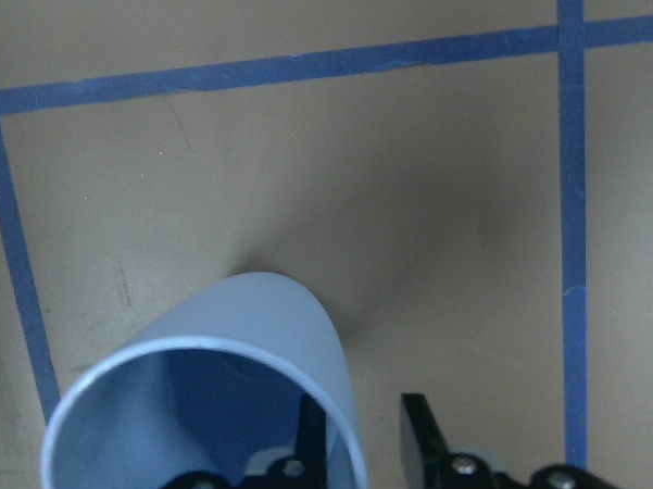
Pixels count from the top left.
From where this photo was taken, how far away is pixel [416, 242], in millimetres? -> roughly 211 mm
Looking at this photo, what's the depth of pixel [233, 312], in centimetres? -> roughly 14.0 cm
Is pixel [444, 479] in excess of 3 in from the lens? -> yep
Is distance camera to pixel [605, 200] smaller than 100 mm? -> nope
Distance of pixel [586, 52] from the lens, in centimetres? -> roughly 19.4 cm
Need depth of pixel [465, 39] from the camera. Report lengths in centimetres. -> roughly 19.4 cm
